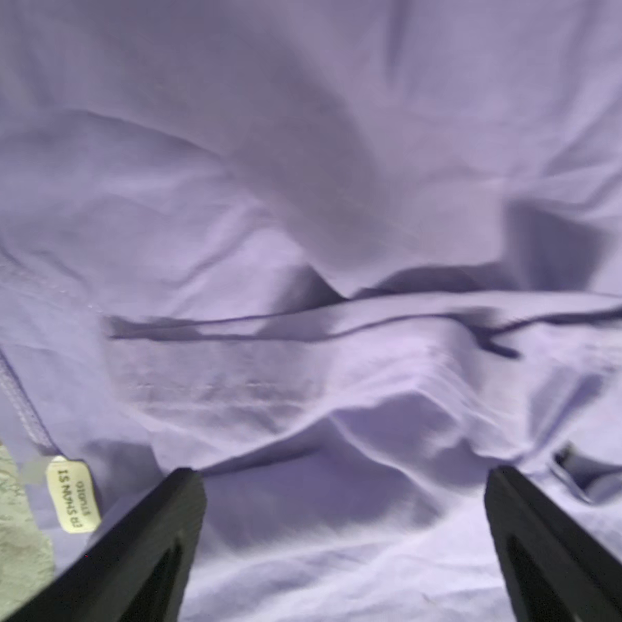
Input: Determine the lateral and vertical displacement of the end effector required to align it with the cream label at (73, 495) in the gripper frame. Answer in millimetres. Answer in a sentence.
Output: Aligning the claw with the cream label at (73, 495) in the tool frame takes 125 millimetres to the left and 62 millimetres down.
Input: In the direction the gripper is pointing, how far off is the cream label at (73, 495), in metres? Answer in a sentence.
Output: The gripper's remaining advance to be level with the cream label at (73, 495) is 0.041 metres.
